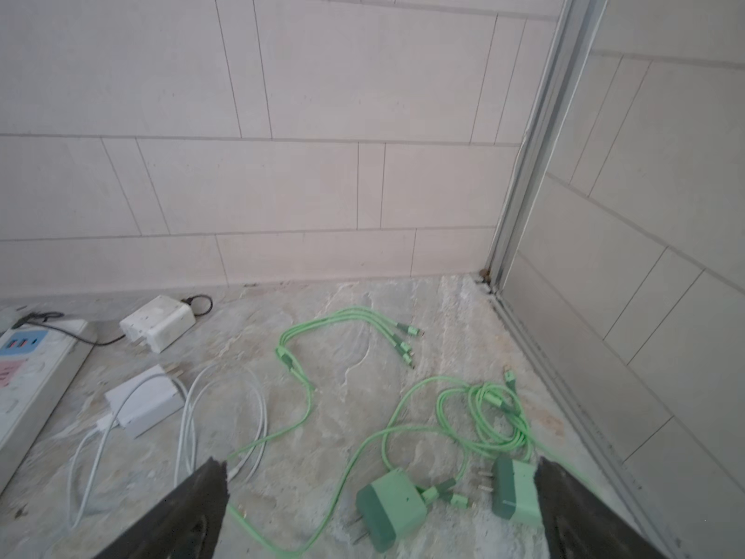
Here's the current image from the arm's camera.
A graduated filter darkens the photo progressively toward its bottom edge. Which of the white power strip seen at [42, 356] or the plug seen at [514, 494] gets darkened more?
the plug
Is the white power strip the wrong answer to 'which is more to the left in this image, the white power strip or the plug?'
no
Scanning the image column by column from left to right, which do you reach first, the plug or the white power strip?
the white power strip
